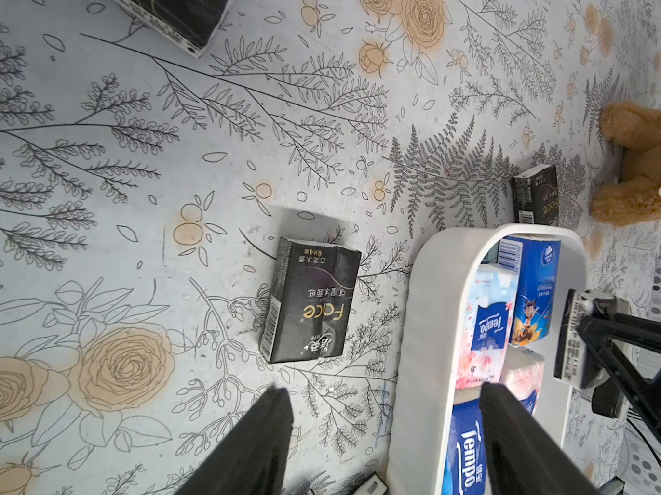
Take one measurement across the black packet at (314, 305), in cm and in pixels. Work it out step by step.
Physical size ~ 4.7 cm
Opposite edges: (271, 297), (349, 312)
Size in the image = sqrt((349 - 271)**2 + (312 - 297)**2) = 79 px
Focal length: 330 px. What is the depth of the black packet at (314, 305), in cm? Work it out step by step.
Distance from the camera = focal length * physical size / size in the image = 330 * 4.7 / 79 = 19.6 cm
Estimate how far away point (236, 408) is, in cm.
18.9
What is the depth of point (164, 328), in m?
0.164
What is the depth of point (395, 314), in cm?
25.1
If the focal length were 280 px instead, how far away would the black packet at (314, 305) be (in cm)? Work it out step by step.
Distance from the camera = focal length * physical size / size in the image = 280 * 4.7 / 79 = 16.7 cm
